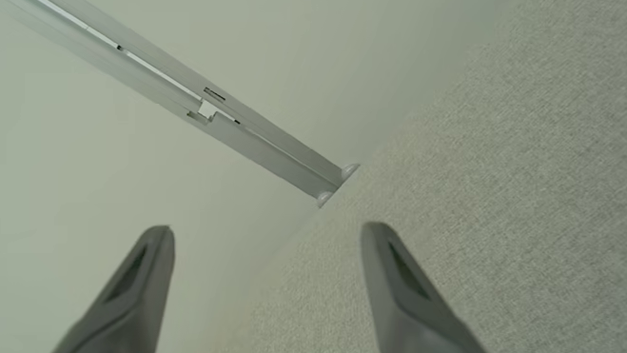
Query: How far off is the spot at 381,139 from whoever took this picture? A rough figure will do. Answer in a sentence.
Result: The distance between the lens and the spot at 381,139 is 77 cm.
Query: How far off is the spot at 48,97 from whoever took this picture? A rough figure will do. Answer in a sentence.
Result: The distance between the lens and the spot at 48,97 is 70 cm.
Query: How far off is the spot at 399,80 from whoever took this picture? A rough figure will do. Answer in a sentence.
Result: The distance between the lens and the spot at 399,80 is 72 cm.
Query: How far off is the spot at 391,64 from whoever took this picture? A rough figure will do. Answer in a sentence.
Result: The distance between the lens and the spot at 391,64 is 71 cm.
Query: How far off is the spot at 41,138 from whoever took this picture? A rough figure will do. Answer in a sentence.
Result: The distance between the lens and the spot at 41,138 is 73 cm.
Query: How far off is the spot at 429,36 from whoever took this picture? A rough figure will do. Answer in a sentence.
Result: The distance between the lens and the spot at 429,36 is 69 cm.
